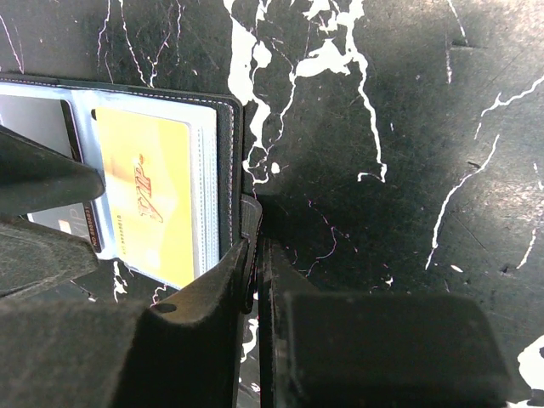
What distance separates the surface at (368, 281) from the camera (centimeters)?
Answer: approximately 14.2 centimeters
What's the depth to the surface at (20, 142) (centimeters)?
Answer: approximately 14.9 centimeters
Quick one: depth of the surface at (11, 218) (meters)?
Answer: approximately 0.103 meters
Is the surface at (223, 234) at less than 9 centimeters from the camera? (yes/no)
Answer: no
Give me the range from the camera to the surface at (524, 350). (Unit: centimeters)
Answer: approximately 12.5 centimeters
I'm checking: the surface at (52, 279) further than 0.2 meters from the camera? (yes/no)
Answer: no
